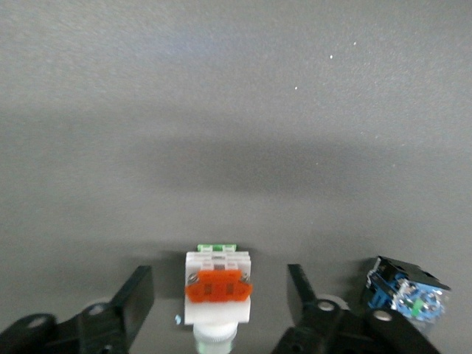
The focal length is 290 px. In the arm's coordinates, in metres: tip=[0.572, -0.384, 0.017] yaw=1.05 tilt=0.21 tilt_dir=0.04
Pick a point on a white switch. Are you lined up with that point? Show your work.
White switch: pixel (218, 288)
Spot straight below the gripper: (220, 288)
Error right in the image ≈ -0.001 m
Error up in the image ≈ 0.008 m
Image right, in the arm's axes = (cos(yaw), sin(yaw)) = (cos(1.05), sin(1.05)) = (0.498, 0.867)
Image up, in the arm's axes = (-sin(yaw), cos(yaw)) = (-0.867, 0.498)
Move = error right * image right + error up * image up = -0.001 * (0.498, 0.867) + 0.008 * (-0.867, 0.498) = (-0.007, 0.003) m
Goal = tip + move = (0.572, -0.384) + (-0.007, 0.003) = (0.565, -0.381) m
Distance to move = sqrt((-0.007)^2 + 0.003^2) = 0.008 m
Lined up (within 0.02 m)? 0.008 < 0.02, so yes
